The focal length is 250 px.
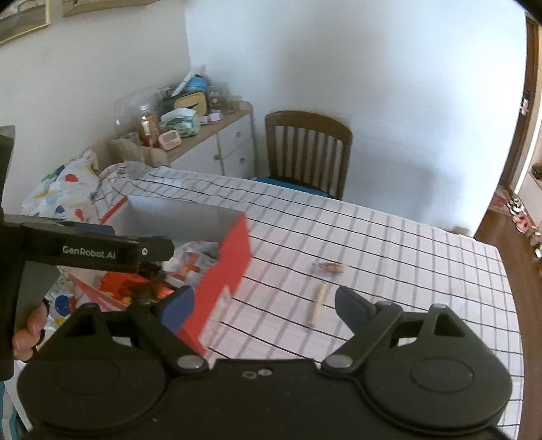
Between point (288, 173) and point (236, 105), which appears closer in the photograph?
point (236, 105)

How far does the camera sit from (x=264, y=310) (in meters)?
0.367

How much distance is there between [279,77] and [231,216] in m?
0.881

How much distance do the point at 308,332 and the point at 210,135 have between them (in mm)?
804

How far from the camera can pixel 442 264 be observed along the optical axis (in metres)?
0.397

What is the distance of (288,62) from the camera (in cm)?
90.6

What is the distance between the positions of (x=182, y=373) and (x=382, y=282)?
1.329 ft

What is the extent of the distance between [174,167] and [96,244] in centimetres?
70.8

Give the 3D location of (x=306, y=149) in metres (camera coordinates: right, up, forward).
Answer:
(0.191, 0.377, 1.112)

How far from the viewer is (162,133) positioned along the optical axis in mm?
796

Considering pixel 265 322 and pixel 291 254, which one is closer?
pixel 265 322

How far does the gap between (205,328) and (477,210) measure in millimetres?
1287

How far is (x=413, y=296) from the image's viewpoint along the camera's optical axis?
35.8cm

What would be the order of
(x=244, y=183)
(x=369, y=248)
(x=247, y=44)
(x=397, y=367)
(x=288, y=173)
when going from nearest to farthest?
(x=397, y=367) → (x=369, y=248) → (x=244, y=183) → (x=247, y=44) → (x=288, y=173)

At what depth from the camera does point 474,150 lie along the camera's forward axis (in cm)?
75.9

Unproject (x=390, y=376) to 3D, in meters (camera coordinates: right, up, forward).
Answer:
(0.029, -0.034, 0.046)

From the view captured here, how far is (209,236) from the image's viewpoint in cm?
44.1

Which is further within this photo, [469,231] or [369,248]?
[469,231]

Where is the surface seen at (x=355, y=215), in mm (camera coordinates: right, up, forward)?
(195, 33, 517)

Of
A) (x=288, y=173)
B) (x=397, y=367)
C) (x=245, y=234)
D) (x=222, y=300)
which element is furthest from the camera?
(x=288, y=173)

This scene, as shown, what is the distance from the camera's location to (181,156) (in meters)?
0.780

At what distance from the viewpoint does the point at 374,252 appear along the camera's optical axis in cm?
43.8

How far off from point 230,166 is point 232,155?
0.162 ft
